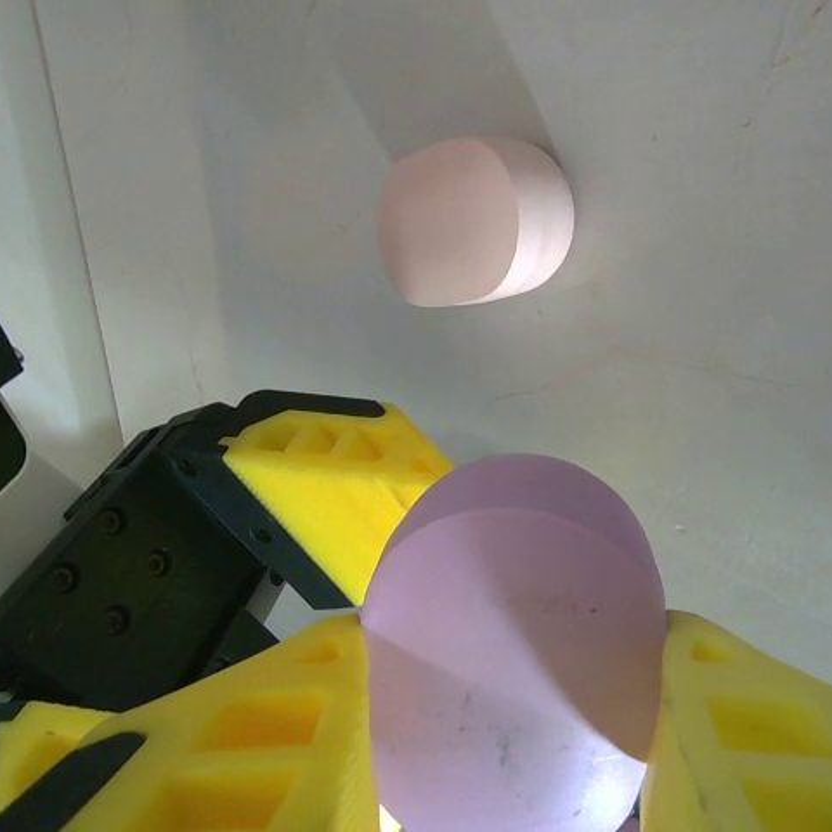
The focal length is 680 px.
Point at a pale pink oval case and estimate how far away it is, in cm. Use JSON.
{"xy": [477, 212], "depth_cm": 16.1}
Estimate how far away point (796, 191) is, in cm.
13.2
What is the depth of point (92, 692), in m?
0.144
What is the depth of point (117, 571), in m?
0.153
